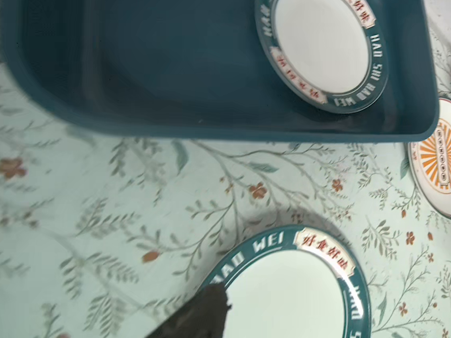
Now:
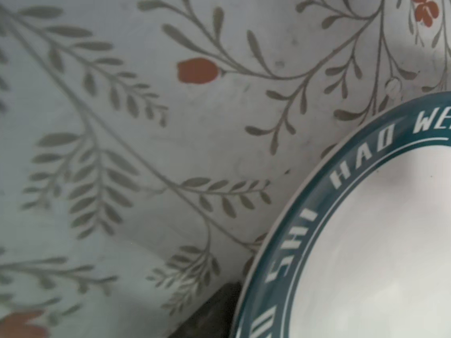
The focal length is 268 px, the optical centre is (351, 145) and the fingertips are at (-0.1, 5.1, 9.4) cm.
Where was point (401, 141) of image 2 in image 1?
[250, 257]
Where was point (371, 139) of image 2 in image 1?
[229, 262]
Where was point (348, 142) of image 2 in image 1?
[214, 268]
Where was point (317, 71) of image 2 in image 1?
[204, 238]
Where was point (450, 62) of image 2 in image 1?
[280, 208]
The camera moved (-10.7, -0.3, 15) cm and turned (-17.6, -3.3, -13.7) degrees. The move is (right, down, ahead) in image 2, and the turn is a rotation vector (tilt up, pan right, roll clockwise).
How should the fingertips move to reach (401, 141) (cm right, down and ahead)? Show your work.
Same point in image 1: (250, 257)
Lens distortion: small
Without the rotation = (250, 257) rotated by (17.6, 3.3, 13.7) degrees = (261, 146)
Parallax in x = 261 − 401 = -140 px
Pixels from centre = 261 − 351 = -90 px
Depth = (focal length × move right − pixels from centre × move ahead) / parallax = (268 × (-10.7) − (-90) × 15) / (-140) = (-2867.6 − (-1350)) / (-140) = -1517.6 / (-140) = 10.8 cm
Right of the camera = (x − centre x) × depth / focal length = (401 − 351) × 10.8 / 268 = 2.0 cm
Down from the camera = (y − centre y) × depth / focal length = (141 − 145) × 10.8 / 268 = -0.2 cm
Offset = (right, down, depth) − fingertips = (2.0, -0.2, 10.8) − (-0.1, 5.1, 9.4) = (2.1, -5.3, 1.4) cm
Is that point where the fingertips would close? no
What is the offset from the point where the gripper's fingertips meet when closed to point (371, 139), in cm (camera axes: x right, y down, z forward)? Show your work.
Same point in image 1: (229, 262)
Lens distortion: small
Without the rotation = (229, 262) rotated by (17.6, 3.3, 13.7) degrees = (242, 145)
Parallax in x = 242 − 371 = -129 px
Pixels from centre = 242 − 351 = -109 px
Depth = (focal length × move right − pixels from centre × move ahead) / parallax = (268 × (-10.7) − (-109) × 15) / (-129) = (-2867.6 − (-1635)) / (-129) = -1232.6 / (-129) = 9.6 cm
Right of the camera = (x − centre x) × depth / focal length = (371 − 351) × 9.6 / 268 = 0.7 cm
Down from the camera = (y − centre y) × depth / focal length = (139 − 145) × 9.6 / 268 = -0.2 cm
Offset = (right, down, depth) − fingertips = (0.7, -0.2, 9.6) − (-0.1, 5.1, 9.4) = (0.8, -5.3, 0.2) cm
Is that point where the fingertips would close? no
